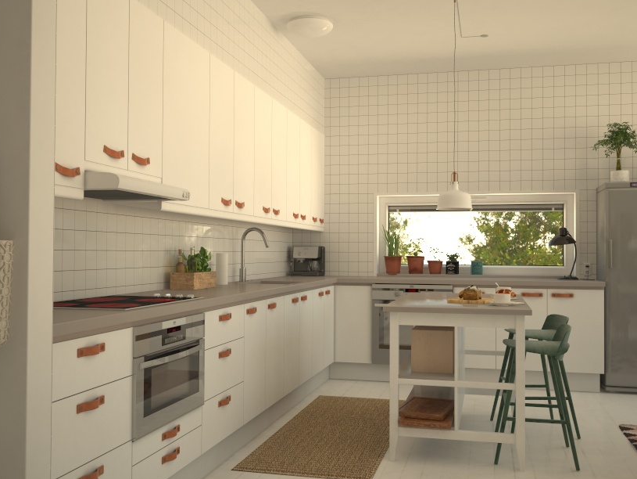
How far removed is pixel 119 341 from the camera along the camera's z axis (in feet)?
8.62

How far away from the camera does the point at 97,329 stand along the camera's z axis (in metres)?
2.50

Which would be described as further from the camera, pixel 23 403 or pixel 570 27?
pixel 570 27

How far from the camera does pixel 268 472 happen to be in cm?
365

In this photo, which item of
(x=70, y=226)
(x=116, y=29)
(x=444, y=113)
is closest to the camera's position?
(x=116, y=29)

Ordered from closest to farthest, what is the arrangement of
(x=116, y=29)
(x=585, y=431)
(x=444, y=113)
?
(x=116, y=29) < (x=585, y=431) < (x=444, y=113)

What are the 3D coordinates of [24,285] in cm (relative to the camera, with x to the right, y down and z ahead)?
(-86, 13, 203)

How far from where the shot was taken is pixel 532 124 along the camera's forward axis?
646 cm

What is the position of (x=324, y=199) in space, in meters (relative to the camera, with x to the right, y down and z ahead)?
(0.06, -0.39, 6.92)

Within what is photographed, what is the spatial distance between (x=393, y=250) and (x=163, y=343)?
4.06 m

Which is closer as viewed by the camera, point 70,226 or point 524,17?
point 70,226

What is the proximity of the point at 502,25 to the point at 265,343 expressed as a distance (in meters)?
3.02

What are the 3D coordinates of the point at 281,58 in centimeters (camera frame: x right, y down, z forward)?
(-29, -144, 551)

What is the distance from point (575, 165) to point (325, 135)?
2.38 metres

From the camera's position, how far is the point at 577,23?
526 cm

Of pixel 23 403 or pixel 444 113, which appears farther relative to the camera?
pixel 444 113

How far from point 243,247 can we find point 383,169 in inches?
79.8

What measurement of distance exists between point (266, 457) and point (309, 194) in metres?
2.93

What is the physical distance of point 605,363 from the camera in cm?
582

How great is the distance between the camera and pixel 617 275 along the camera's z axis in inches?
228

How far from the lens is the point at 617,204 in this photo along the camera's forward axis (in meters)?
5.79

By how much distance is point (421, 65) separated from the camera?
6.44 metres

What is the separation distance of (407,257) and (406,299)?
7.60 ft
